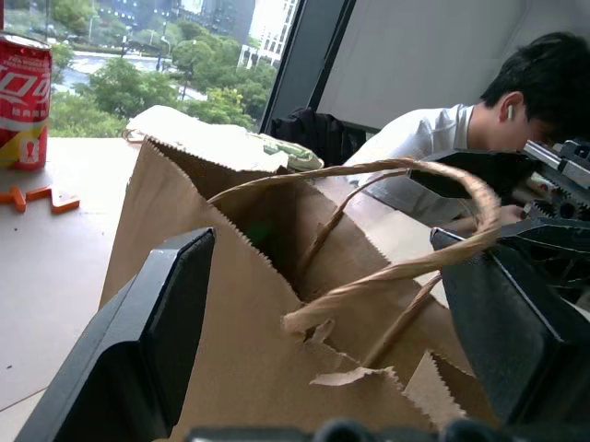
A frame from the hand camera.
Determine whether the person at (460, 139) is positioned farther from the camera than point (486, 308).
Yes.

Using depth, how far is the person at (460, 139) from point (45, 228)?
32.8in.

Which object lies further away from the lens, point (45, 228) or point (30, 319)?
Point (45, 228).

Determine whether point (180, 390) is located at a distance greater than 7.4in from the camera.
No.

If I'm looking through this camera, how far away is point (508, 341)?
2.8in.

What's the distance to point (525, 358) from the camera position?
2.6in.

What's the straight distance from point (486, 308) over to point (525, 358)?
0.6in.

